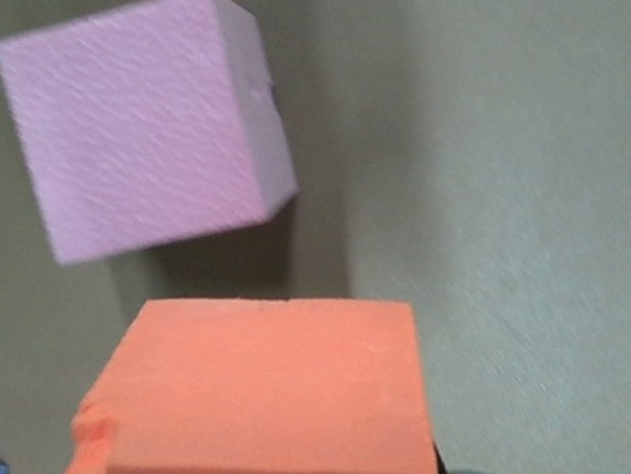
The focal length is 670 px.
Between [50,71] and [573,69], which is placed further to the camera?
[573,69]

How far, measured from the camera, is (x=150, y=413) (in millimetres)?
118

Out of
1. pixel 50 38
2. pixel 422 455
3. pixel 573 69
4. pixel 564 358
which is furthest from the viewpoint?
pixel 564 358

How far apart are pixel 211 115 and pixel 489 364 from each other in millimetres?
134

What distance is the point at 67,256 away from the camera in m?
0.176

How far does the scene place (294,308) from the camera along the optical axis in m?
0.152

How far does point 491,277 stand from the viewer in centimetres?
22.7

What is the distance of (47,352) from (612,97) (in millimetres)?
219

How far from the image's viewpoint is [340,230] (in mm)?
230

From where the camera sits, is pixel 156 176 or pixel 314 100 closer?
pixel 156 176

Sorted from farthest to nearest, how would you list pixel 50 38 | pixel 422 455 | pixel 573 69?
pixel 573 69 > pixel 50 38 > pixel 422 455

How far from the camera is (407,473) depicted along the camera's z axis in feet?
0.347

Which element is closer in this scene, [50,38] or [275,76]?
[50,38]

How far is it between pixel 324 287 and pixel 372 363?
103mm

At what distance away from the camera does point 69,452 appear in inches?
10.16

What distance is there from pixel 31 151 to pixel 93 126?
0.018 metres

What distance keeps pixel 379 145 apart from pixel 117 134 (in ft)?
0.297

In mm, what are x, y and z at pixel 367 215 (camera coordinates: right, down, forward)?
(18, -8, 228)

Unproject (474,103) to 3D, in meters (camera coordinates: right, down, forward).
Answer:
(0.052, -0.044, 0.216)

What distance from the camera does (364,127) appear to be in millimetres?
221

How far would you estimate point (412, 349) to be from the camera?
13.8 cm

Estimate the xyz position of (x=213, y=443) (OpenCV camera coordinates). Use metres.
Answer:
(-0.017, 0.033, 0.111)

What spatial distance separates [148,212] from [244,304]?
3.8cm
